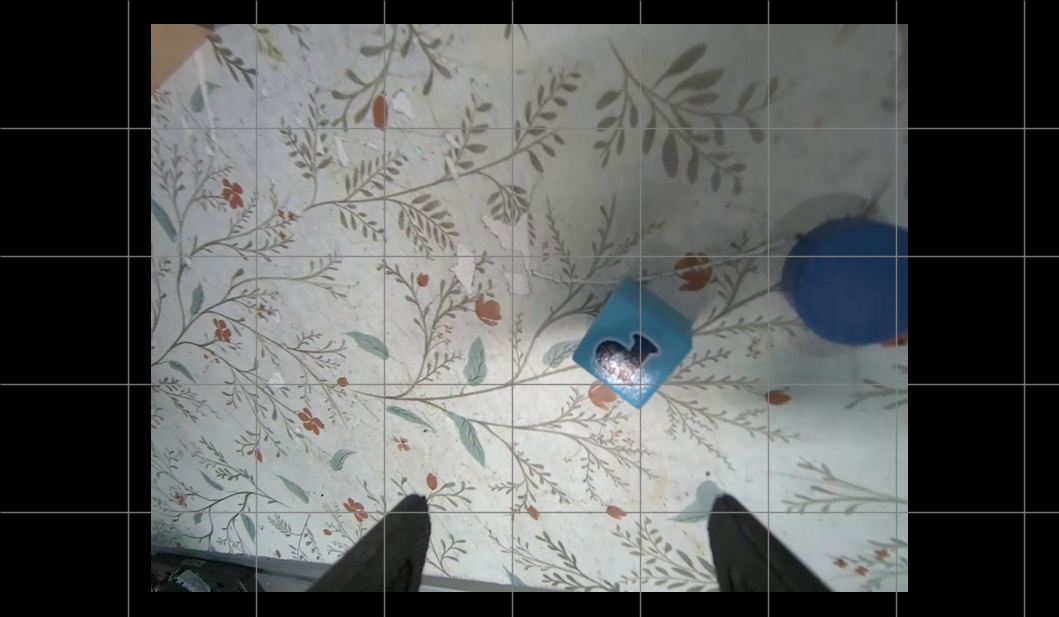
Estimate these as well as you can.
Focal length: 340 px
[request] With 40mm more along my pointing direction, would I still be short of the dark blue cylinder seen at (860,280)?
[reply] Nope
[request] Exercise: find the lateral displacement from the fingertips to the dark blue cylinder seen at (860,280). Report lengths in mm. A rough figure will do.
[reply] 75 to the right
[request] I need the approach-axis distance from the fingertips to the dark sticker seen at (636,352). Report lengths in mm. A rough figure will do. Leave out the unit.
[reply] 29
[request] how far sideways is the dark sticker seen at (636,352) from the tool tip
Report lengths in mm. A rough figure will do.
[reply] 22 to the right
